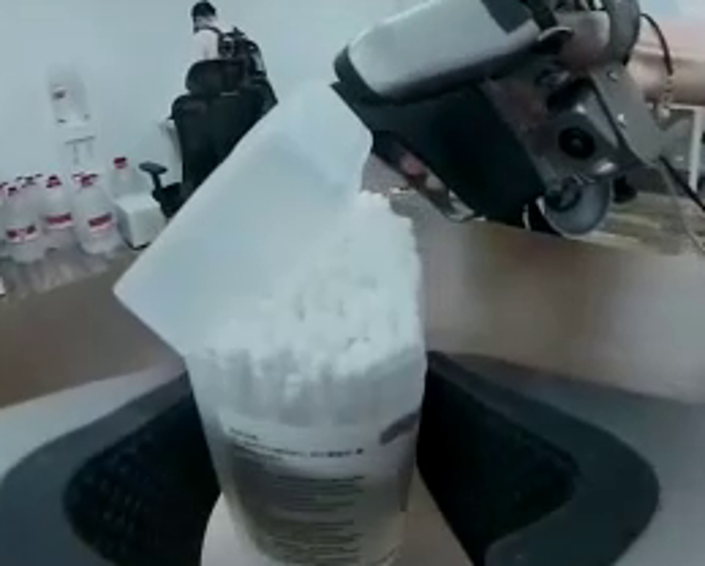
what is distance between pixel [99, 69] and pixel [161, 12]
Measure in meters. Pixel [161, 12] lies at a distance from pixel [99, 69] of about 0.73 m.
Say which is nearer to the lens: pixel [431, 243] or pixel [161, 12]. Comparing pixel [431, 243] and pixel [161, 12], the smaller distance from the camera belongs to pixel [431, 243].
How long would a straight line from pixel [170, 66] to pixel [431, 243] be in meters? The direct distance between pixel [170, 66] and pixel [431, 243] works out to 3.15 m.
